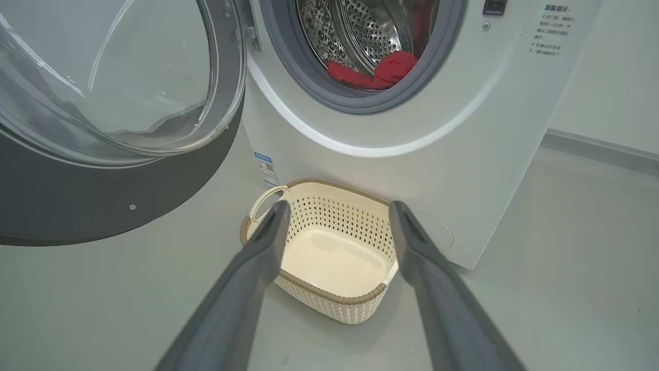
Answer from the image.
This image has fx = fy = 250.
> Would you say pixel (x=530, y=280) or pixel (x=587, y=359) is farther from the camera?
Pixel (x=530, y=280).
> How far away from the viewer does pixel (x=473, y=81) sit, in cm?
29.8 cm.
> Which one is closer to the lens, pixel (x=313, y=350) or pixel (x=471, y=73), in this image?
Pixel (x=471, y=73).
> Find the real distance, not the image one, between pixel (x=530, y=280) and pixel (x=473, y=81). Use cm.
41.1 cm.
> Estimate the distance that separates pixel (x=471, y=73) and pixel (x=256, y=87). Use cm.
36.9 cm.
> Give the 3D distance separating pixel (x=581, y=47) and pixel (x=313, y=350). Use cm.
50.6 cm.
